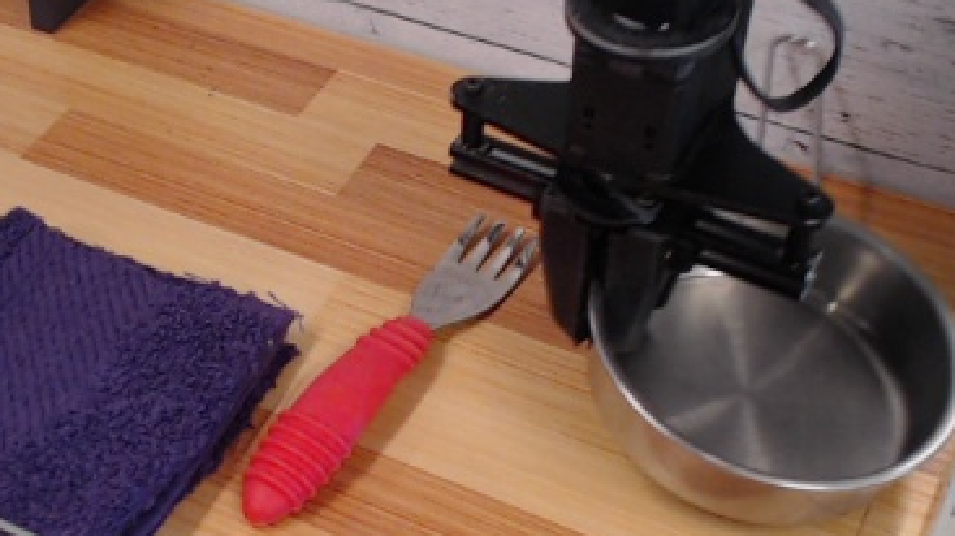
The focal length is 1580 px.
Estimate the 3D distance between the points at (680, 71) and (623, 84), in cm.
1.6
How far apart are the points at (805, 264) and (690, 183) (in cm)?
3.6
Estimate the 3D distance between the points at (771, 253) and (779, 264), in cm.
0.4
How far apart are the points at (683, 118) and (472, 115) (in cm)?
6.2
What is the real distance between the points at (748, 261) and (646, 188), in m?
0.033
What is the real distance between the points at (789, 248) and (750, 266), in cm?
1.2
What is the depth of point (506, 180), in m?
0.433
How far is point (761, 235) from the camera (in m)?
0.406
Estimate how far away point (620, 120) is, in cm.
38.8
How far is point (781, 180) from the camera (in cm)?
39.4
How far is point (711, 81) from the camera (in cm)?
39.3
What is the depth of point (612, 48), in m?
0.364
